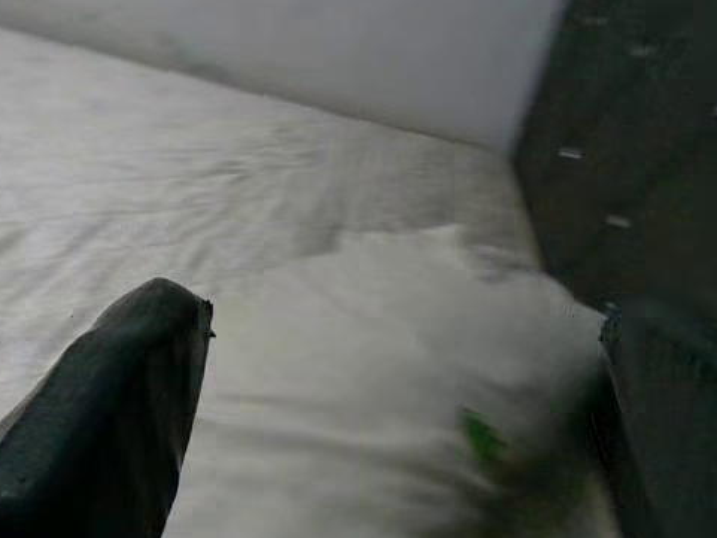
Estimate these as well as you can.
lens-to-pixel 158,182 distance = 37.1 inches
3D distance between pixel 641,224 and pixel 14,179 = 32.6 inches
pixel 14,179 depth from viewpoint = 34.1 inches
